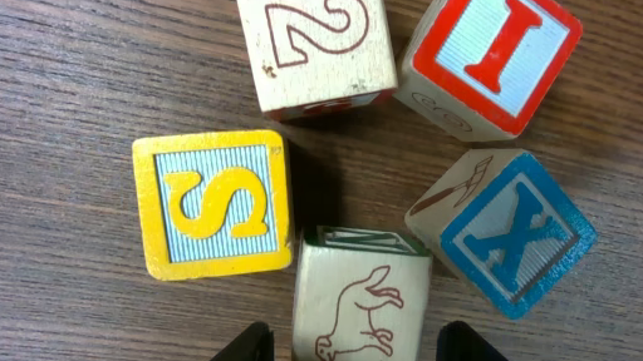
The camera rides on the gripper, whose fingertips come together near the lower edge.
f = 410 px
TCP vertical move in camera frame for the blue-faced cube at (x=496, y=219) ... up
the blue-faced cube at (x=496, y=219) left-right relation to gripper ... right
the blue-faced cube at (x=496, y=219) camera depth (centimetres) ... 9.2
